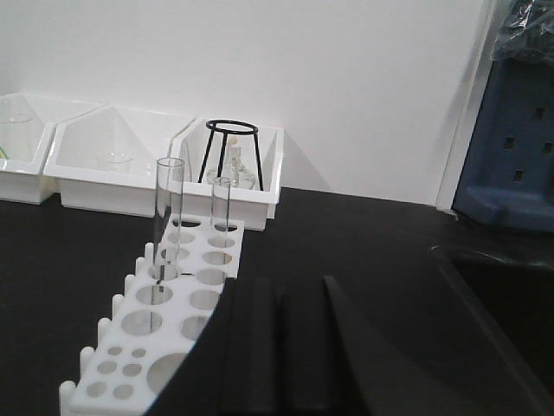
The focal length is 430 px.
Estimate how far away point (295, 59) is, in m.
0.737
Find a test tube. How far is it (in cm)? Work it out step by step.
Pixel: (170, 169)
Edge pixels: (165, 279), (171, 157)
Span in pixels = sqrt((171 - 165)**2 + (279 - 157)**2) = 122 px
Actual span ~ 8.6 cm
Distance = focal length * actual span / span in pixels = 430 * 8.6 / 122 = 30.3 cm
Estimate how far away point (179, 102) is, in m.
0.764
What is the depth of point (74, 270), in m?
0.465
